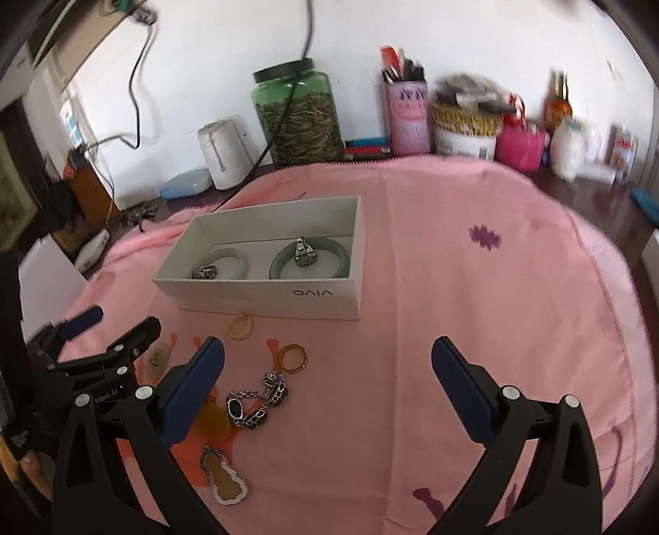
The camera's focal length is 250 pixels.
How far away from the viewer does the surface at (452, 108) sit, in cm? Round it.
25 centimetres

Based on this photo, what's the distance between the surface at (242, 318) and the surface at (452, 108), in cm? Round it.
35 centimetres

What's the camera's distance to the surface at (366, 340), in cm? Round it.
17 centimetres

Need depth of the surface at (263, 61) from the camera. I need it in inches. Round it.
11 inches

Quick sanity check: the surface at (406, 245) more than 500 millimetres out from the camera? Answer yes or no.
no

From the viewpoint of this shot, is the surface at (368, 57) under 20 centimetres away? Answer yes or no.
no

